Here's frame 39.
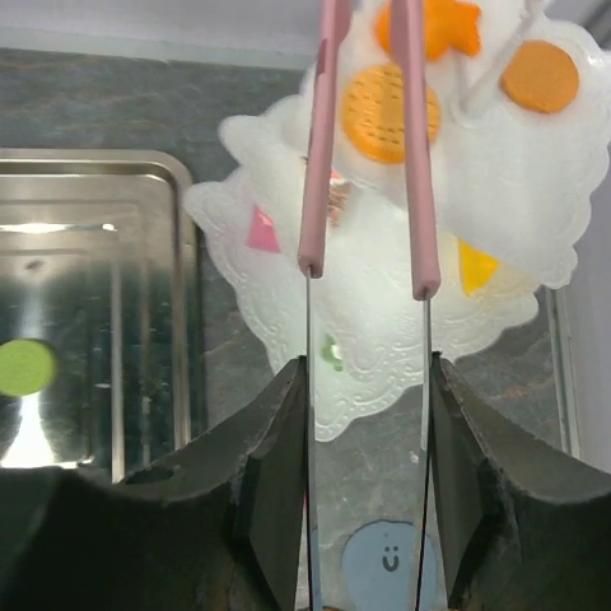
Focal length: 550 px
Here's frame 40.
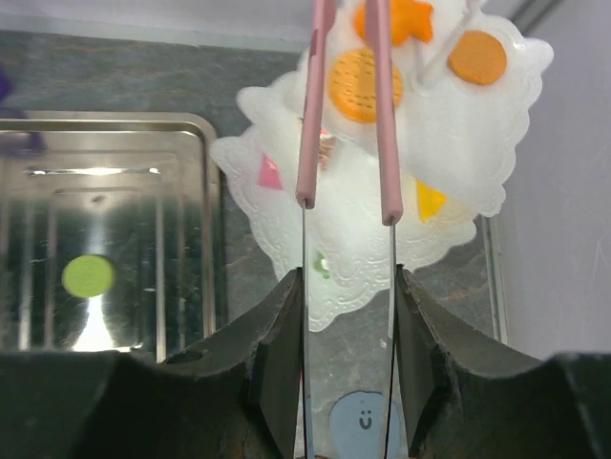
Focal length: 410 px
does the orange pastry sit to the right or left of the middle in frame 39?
right
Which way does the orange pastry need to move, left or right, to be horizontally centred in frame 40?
left
